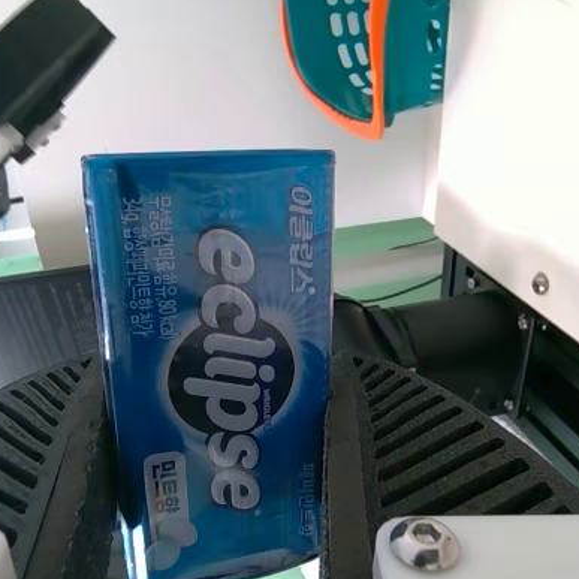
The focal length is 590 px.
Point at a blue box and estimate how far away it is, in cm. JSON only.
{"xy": [210, 241], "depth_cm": 9.1}
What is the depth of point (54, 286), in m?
0.71
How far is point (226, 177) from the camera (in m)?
0.09
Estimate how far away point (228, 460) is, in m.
0.10
